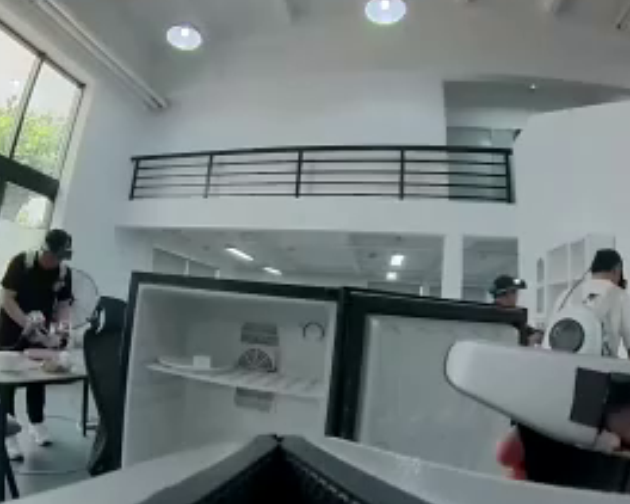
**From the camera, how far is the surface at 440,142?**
Maybe 449.9 cm.

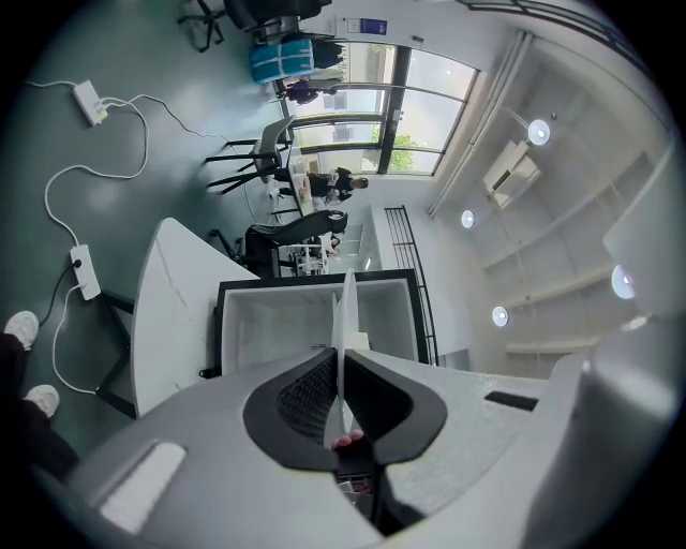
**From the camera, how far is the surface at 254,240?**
Maybe 112.4 cm.

